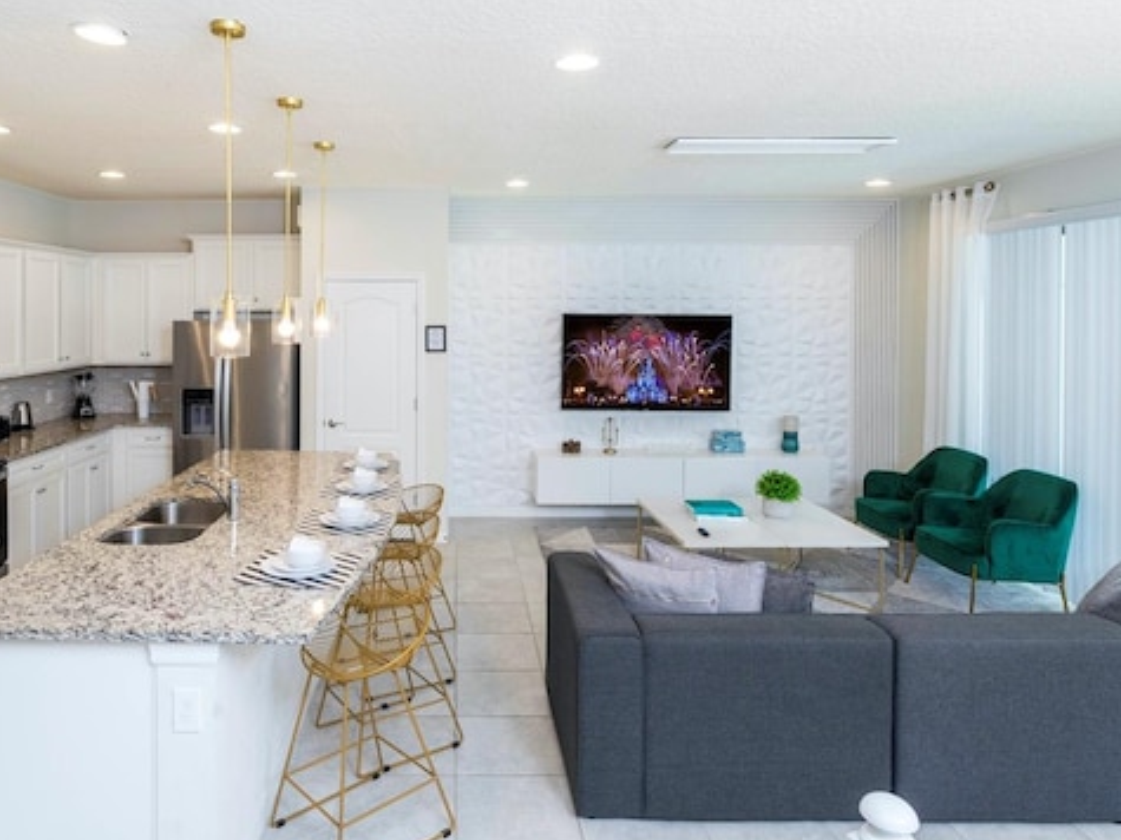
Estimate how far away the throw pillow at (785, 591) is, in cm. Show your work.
Edge pixels: (763, 591), (815, 591)
True size ~ 18.7 cm
Apparent size = 815 - 763 = 52 px
Focal length ~ 860 px
Distance = focal length * true size / apparent size = 860 * 18.7 / 52 = 309.3 cm
